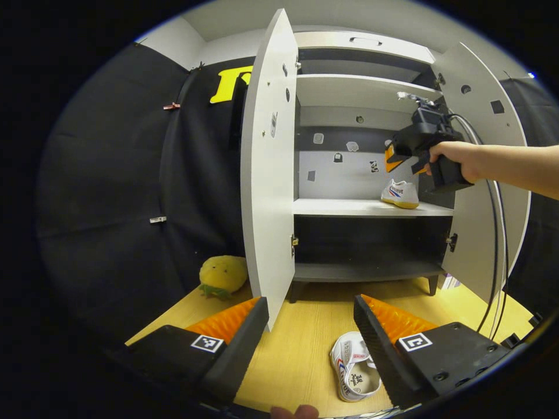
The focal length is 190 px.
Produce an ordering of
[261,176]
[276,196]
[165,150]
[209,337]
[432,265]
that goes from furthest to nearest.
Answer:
[165,150], [432,265], [276,196], [261,176], [209,337]

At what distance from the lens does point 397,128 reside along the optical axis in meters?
0.558

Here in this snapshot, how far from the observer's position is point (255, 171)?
0.724ft

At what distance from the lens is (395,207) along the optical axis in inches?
16.53

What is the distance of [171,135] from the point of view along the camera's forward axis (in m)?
0.820

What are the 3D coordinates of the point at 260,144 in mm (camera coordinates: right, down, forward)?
(-27, -95, 228)

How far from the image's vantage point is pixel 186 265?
915 mm

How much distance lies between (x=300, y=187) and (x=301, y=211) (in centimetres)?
27.5

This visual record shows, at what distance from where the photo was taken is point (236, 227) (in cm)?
92.4

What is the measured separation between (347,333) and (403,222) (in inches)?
20.78

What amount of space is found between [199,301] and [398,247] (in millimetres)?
730

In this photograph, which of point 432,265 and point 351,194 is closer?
point 432,265

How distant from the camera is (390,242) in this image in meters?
0.630

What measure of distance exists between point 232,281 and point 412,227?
72.3cm

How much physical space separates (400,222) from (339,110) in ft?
1.844

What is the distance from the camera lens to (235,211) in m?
0.912

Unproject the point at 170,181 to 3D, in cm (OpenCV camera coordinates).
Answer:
(-58.4, -16.6, 85.4)

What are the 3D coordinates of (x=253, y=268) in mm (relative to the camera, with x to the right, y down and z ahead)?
(-35, 86, 228)

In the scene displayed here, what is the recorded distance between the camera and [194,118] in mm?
845

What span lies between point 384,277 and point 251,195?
0.422 meters

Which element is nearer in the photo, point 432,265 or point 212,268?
point 432,265

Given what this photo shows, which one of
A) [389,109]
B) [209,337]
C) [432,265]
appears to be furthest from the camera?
[389,109]

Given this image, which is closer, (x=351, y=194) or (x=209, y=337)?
(x=209, y=337)
